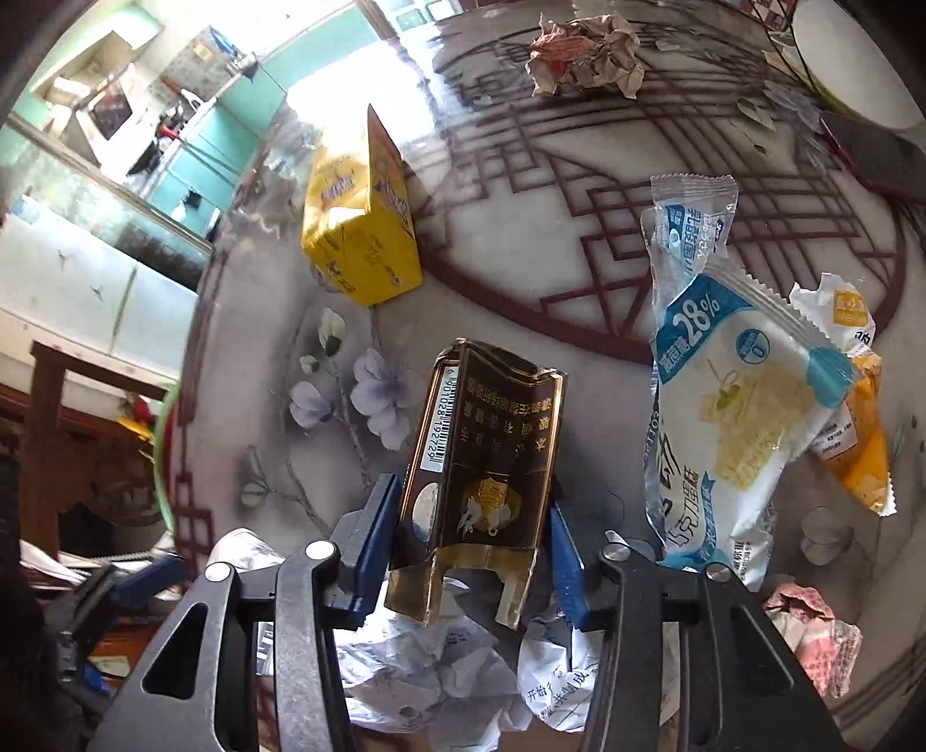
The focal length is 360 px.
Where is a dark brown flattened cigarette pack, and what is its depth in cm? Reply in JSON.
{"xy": [480, 463], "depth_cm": 10.2}
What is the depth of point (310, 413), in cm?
18.6
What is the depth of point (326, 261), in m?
0.143
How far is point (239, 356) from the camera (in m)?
0.228
